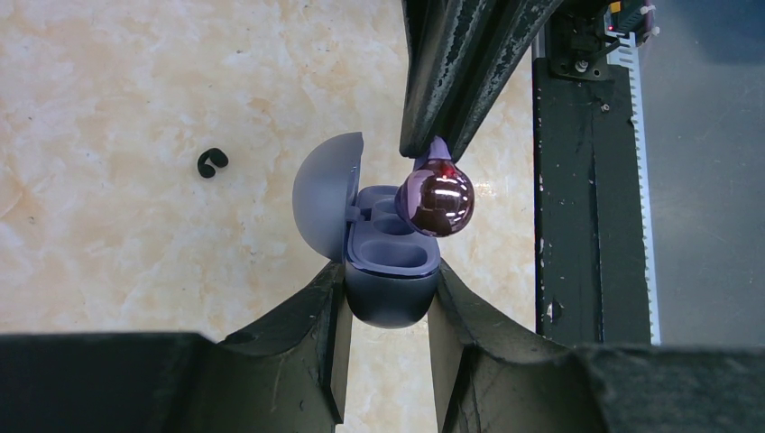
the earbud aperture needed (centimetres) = 1.8
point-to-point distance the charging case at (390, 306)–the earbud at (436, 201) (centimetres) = 3.3
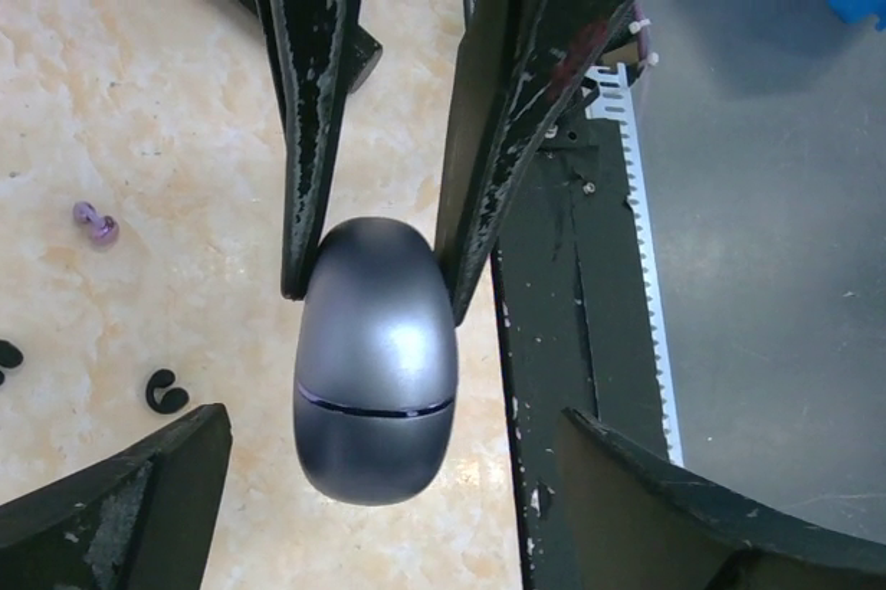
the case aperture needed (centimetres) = 2.6
